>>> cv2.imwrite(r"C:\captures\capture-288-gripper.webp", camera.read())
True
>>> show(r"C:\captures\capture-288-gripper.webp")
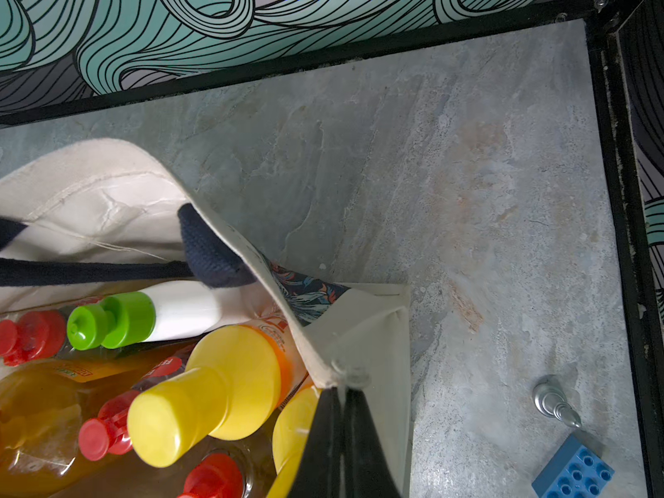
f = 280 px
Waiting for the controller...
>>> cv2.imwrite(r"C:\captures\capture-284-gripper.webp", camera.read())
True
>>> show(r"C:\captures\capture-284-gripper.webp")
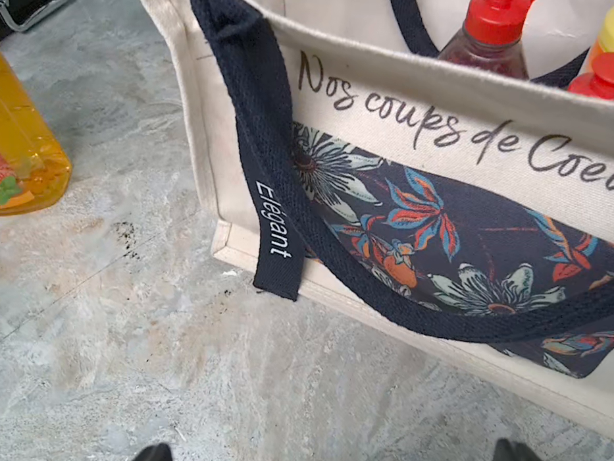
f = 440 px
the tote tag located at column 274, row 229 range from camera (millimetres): 312
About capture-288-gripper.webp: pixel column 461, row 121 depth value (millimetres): 334
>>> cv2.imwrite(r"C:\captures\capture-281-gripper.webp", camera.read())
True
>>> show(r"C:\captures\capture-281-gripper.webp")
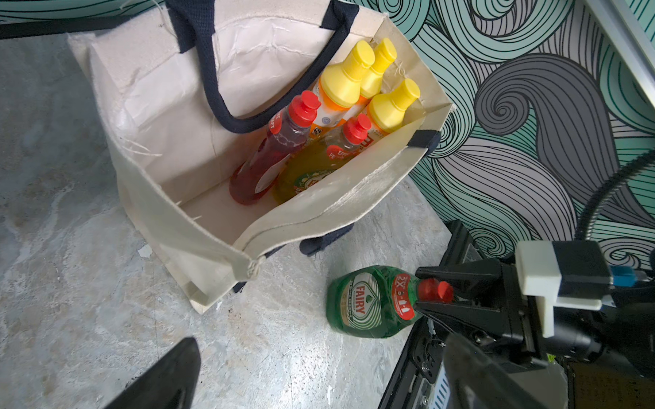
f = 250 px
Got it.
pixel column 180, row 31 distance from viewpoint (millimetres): 164
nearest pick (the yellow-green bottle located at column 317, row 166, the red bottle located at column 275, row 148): red bottle
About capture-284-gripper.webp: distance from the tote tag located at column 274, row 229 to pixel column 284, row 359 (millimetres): 93
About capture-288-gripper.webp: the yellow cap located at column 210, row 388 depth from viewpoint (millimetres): 132
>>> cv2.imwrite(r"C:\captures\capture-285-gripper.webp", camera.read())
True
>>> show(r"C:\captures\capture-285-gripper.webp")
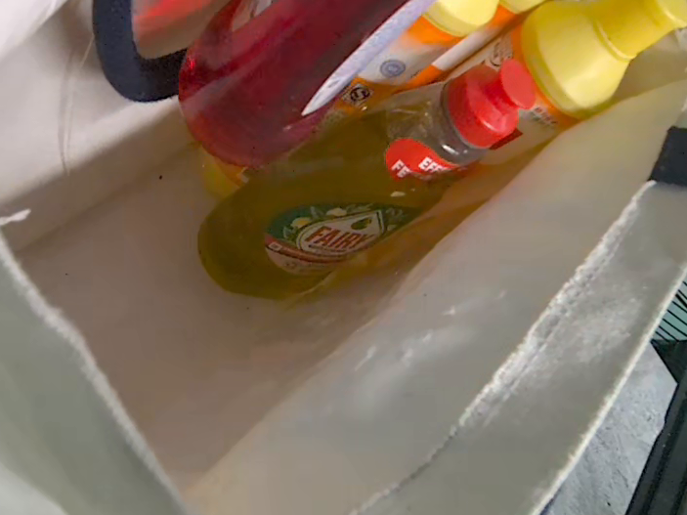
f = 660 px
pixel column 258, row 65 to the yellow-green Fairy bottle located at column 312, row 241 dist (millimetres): 125
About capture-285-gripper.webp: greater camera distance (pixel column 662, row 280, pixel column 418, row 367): pixel column 662, row 280
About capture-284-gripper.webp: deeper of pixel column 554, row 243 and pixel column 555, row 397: pixel column 555, row 397
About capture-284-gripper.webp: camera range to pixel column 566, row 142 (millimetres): 166
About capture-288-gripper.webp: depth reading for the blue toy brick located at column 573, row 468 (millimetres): 254
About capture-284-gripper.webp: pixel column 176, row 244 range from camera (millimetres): 394
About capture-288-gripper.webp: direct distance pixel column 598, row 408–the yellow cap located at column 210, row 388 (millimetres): 361
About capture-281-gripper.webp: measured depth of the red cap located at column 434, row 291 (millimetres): 271
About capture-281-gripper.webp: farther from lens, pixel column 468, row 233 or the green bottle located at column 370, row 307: pixel column 468, row 233
